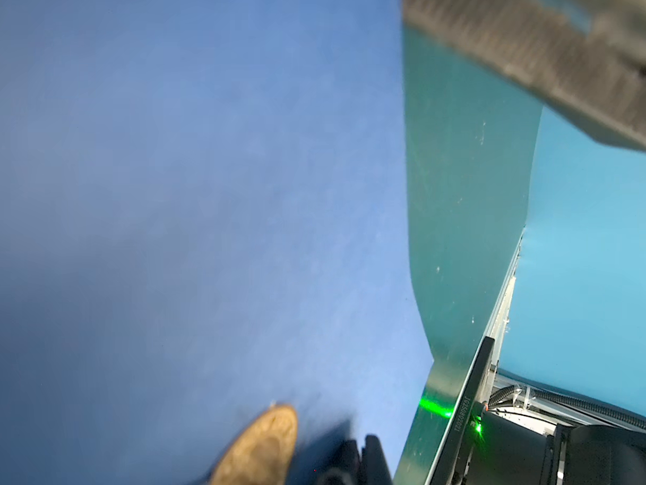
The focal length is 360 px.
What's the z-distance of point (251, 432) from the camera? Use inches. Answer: Approx. 2.5 in.
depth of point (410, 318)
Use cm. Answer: Approx. 11.6 cm.
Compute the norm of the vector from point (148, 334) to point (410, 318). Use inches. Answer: Approx. 3.5 in.
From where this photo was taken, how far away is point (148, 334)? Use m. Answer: Approx. 0.042 m.
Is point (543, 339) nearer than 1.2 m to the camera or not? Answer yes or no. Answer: Yes.
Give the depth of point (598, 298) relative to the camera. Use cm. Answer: Approx. 47.7 cm.
